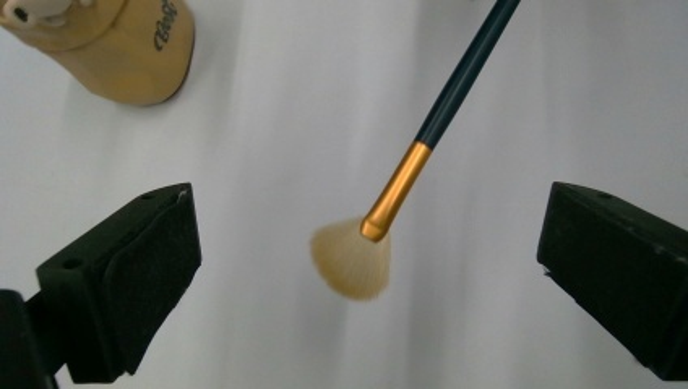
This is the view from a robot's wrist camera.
What's the distance to point x=406, y=341 from the camera position? Measure in m.
=> Looks like 0.176 metres.
From the camera's point of view, is point x=531, y=21 more than 0.1 metres away?
=> Yes
Is the separation between point x=221, y=305 and the camera under 0.1 metres?
=> No
